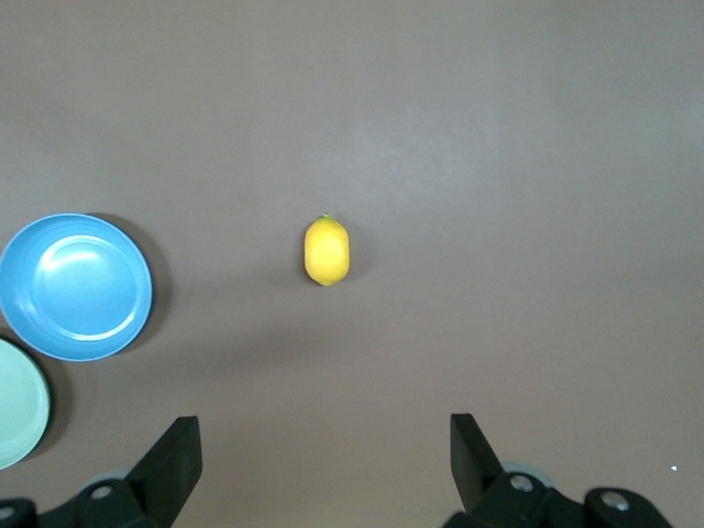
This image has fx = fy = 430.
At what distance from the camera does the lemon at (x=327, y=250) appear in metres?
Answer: 0.533 metres
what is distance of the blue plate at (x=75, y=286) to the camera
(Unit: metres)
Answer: 0.572 metres
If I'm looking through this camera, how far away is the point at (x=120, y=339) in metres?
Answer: 0.573 metres
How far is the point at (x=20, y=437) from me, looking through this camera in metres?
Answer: 0.586 metres
